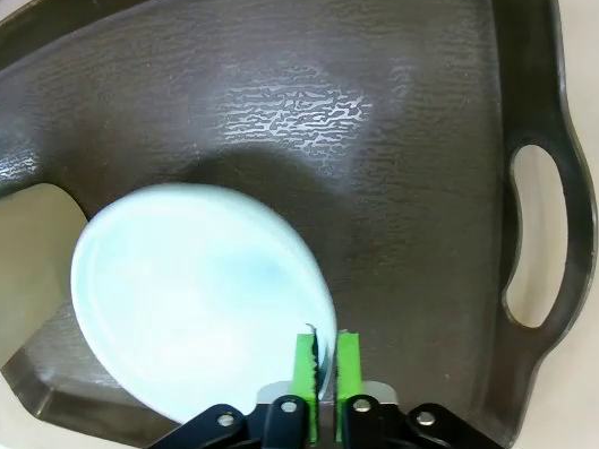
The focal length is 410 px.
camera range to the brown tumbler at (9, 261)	154mm.
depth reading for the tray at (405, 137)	164mm.
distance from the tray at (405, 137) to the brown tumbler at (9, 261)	183mm.
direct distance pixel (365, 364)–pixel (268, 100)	144mm.
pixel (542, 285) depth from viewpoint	178mm.
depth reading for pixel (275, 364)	163mm.
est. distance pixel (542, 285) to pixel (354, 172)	110mm.
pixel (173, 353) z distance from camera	170mm.
